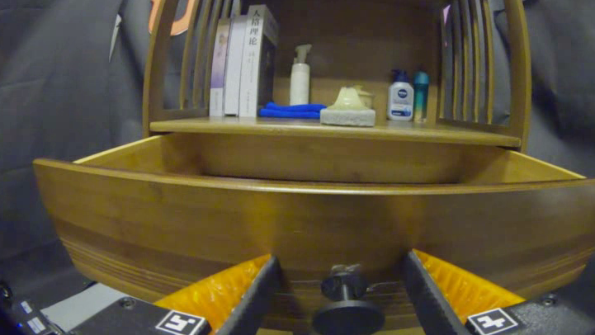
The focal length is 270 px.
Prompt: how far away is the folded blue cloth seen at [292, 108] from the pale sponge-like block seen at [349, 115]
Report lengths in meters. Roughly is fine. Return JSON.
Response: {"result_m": 0.21}

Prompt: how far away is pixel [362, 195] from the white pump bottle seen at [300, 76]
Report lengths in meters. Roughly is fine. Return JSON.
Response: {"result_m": 0.52}

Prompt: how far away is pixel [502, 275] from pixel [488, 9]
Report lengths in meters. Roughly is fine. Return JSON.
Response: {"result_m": 0.49}

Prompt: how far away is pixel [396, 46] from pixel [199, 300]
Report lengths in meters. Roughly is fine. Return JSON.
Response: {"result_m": 0.69}

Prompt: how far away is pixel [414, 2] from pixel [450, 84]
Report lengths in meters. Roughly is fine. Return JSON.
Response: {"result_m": 0.28}

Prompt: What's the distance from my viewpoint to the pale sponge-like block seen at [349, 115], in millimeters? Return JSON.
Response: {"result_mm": 324}

